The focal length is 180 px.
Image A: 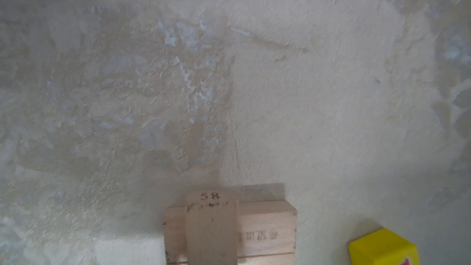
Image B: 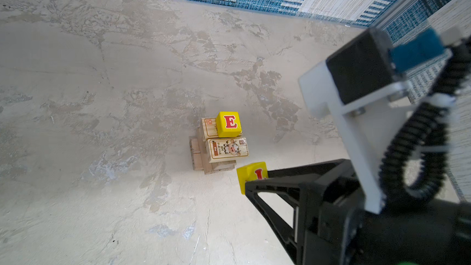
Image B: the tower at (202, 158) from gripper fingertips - 21.7 cm.
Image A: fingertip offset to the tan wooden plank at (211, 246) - Left: 0.0 cm, up: 1.3 cm, back: 0.2 cm.
